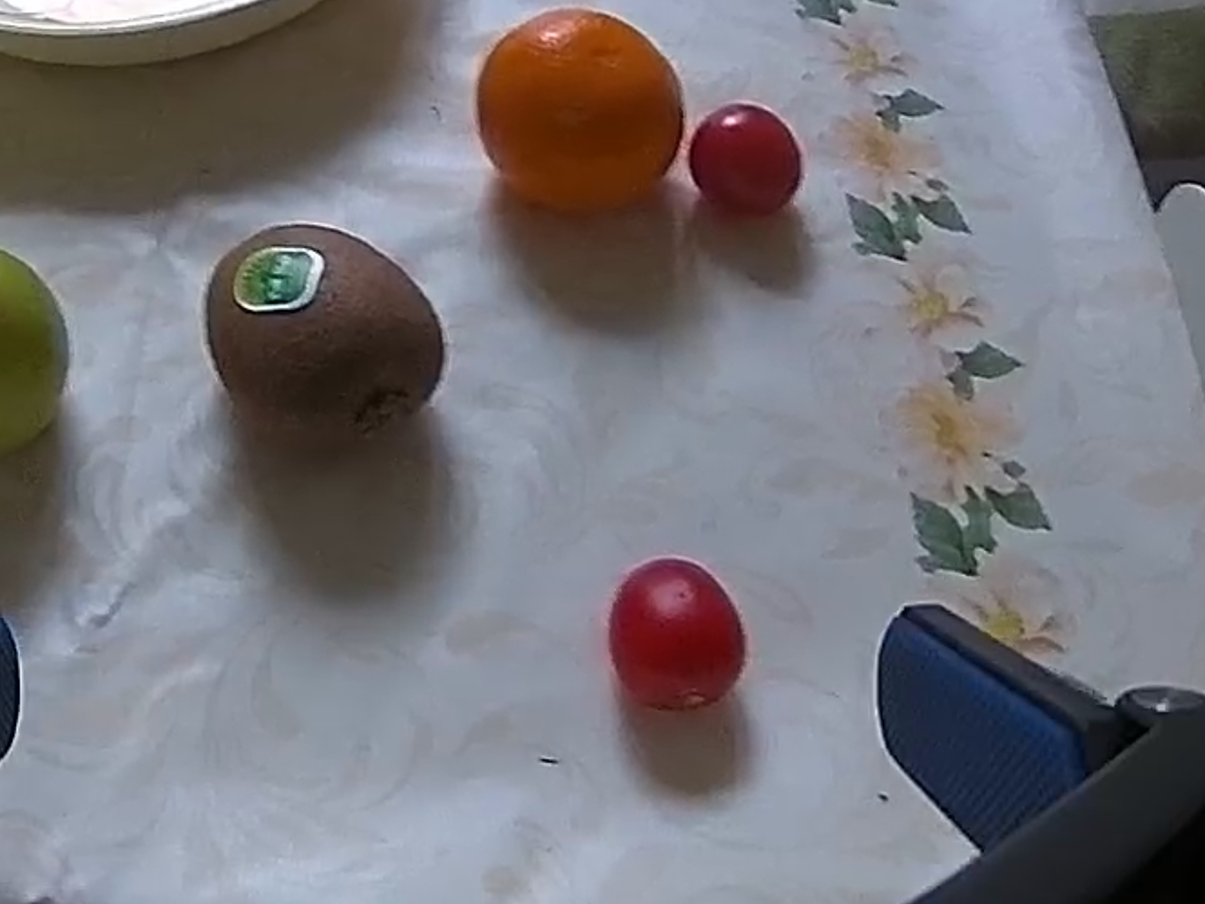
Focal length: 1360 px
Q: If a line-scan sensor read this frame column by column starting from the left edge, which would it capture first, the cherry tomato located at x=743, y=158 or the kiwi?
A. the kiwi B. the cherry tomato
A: A
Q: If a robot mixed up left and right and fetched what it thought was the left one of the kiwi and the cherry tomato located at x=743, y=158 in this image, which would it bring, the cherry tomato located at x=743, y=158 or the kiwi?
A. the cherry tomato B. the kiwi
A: A
